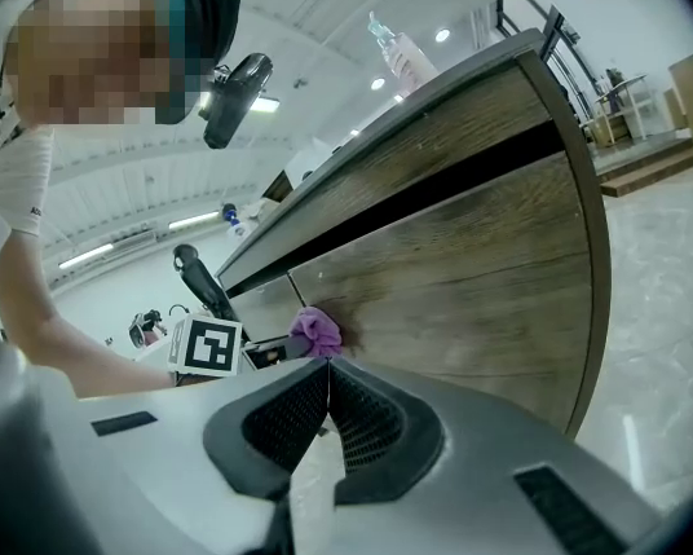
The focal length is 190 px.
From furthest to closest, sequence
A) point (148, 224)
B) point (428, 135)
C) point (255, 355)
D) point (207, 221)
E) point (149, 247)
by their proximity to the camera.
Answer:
point (207, 221) → point (149, 247) → point (148, 224) → point (255, 355) → point (428, 135)

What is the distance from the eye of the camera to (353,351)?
31.4 centimetres

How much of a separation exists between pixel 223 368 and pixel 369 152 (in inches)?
10.48

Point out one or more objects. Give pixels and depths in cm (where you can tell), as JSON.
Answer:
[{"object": "cloth", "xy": [317, 331], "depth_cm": 29.6}, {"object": "spray bottle", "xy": [402, 54]}]

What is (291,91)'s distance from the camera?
6.424 feet

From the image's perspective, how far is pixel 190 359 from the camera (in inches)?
6.34

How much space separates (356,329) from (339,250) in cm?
12.1

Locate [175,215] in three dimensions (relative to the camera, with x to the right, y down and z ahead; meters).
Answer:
(-3.478, -1.220, 3.011)

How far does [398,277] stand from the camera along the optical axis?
0.690 ft

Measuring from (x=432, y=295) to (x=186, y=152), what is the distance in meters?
3.223

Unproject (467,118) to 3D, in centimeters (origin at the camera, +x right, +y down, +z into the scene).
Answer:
(9.5, -11.7, 11.0)

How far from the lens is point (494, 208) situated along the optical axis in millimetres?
133

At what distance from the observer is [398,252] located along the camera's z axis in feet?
0.650

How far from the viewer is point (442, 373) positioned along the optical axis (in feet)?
0.756

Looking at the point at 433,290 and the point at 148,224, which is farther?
the point at 148,224

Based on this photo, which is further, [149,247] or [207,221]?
[207,221]

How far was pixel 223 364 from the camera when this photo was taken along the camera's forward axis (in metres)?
0.180

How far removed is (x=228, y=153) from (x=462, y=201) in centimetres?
365.8
